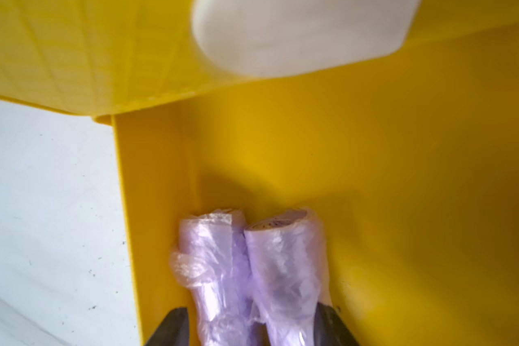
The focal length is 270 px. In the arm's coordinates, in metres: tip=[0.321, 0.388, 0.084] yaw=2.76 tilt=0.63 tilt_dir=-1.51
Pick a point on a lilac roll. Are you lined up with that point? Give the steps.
Lilac roll: at (285, 240)
Where the gripper would land if lowered vertically: (271, 296)
Error right in the picture ~ 0.006 m
Error up in the picture ~ 0.022 m
Picture right, in the arm's axes = (cos(yaw), sin(yaw)) = (cos(2.76), sin(2.76)) = (-0.928, 0.372)
Picture up, in the arm's axes = (-sin(yaw), cos(yaw)) = (-0.372, -0.928)
Move = error right * picture right + error up * picture up = 0.006 * (-0.928, 0.372) + 0.022 * (-0.372, -0.928) = (-0.014, -0.018) m
New position = tip + move = (0.321, 0.388) + (-0.014, -0.018) = (0.307, 0.370) m
Length of the move = sqrt((-0.014)**2 + (-0.018)**2) = 0.023 m
Lined up (within 0.02 m)? 0.023 >= 0.02, so no
